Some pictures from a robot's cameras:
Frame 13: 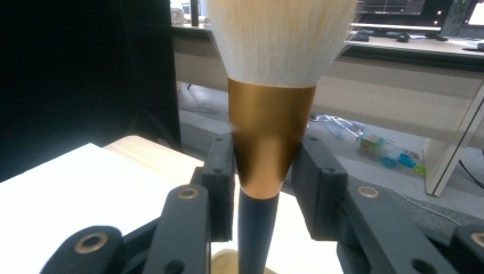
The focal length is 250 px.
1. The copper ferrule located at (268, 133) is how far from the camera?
8.3 centimetres
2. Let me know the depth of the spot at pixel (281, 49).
6.8 centimetres
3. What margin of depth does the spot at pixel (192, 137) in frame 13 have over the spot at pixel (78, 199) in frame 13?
146.0 centimetres
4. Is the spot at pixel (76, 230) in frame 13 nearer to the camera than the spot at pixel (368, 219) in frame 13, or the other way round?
the spot at pixel (368, 219) in frame 13
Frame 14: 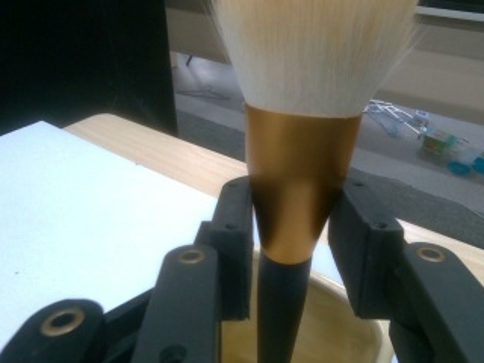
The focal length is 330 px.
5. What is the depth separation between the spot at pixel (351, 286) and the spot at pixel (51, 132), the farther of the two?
38.2 centimetres
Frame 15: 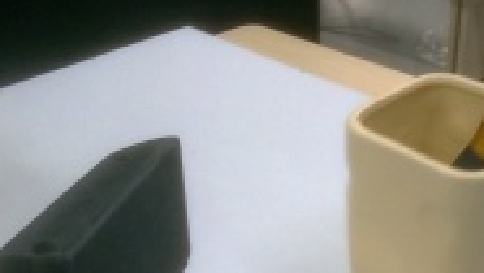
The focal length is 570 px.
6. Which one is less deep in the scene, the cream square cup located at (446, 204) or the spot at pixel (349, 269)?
the cream square cup located at (446, 204)
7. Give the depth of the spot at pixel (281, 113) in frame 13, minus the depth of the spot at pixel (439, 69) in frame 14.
-106.4 centimetres
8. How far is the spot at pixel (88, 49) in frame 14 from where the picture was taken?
120.9 centimetres
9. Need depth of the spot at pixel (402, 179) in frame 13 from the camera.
142.5 centimetres
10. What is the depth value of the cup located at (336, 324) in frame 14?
13.5 centimetres
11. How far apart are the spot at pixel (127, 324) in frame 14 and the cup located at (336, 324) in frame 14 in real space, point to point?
9.9 centimetres
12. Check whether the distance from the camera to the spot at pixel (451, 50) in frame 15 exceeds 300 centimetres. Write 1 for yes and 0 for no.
0
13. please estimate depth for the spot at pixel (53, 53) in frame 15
121.8 centimetres
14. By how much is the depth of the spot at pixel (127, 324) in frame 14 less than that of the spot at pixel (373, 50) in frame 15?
204.2 centimetres
